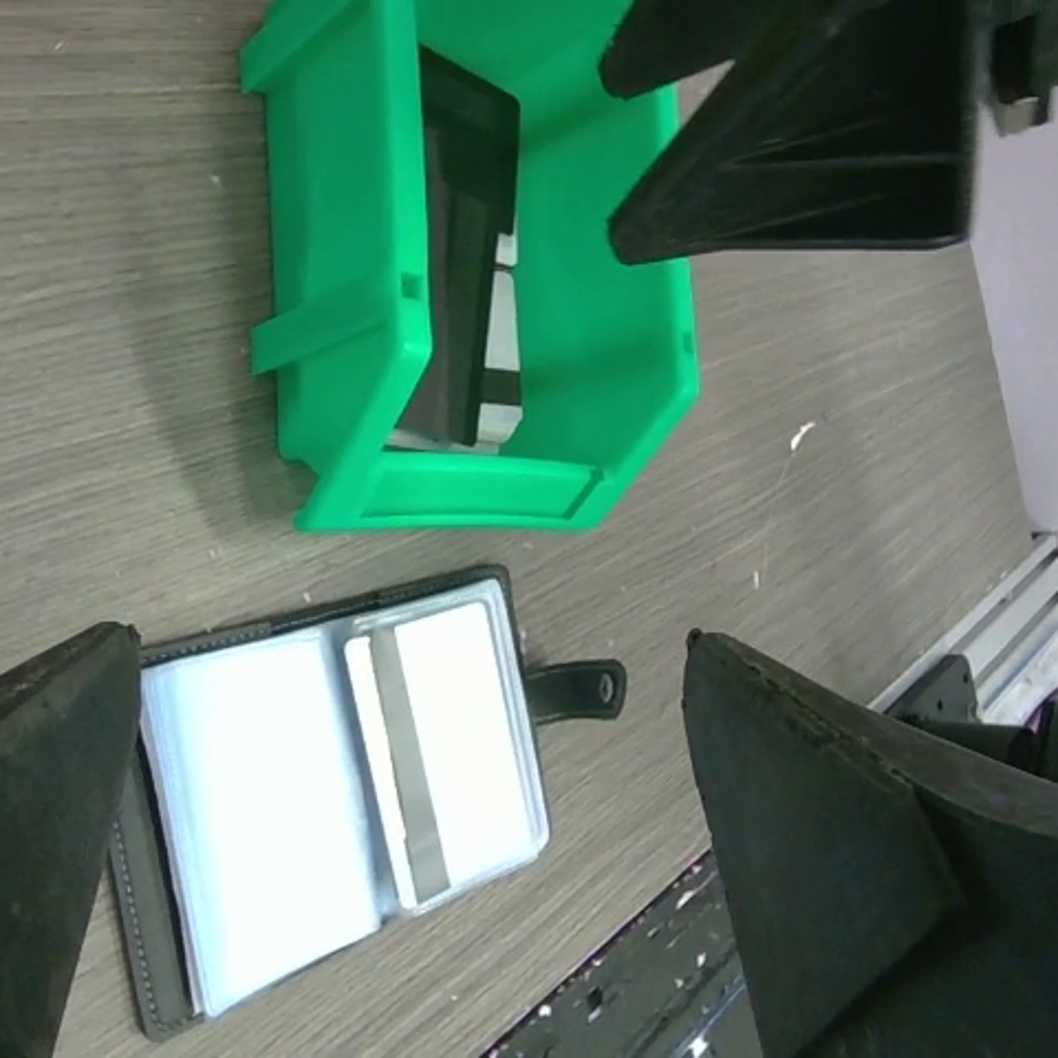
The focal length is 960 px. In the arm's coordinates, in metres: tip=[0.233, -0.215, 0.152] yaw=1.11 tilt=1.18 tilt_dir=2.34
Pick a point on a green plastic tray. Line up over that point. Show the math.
Green plastic tray: at (331, 54)
Going straight down, the gripper lands at: (90, 672)
Gap right in the image ≈ 0.035 m
Gap up in the image ≈ 0.168 m
Image right, in the arm's axes = (cos(yaw), sin(yaw)) = (cos(1.11), sin(1.11)) = (0.445, 0.896)
Image up, in the arm's axes = (-sin(yaw), cos(yaw)) = (-0.896, 0.445)
Move = gap right × image right + gap up × image up = 0.035 × (0.445, 0.896) + 0.168 × (-0.896, 0.445) = (-0.135, 0.106) m
Target = tip + move = (0.233, -0.215) + (-0.135, 0.106) = (0.098, -0.109) m
Distance to move = √((-0.135)² + 0.106²) = 0.172 m
Lined up already (within 0.02 m)? 0.172 ≥ 0.02, so no
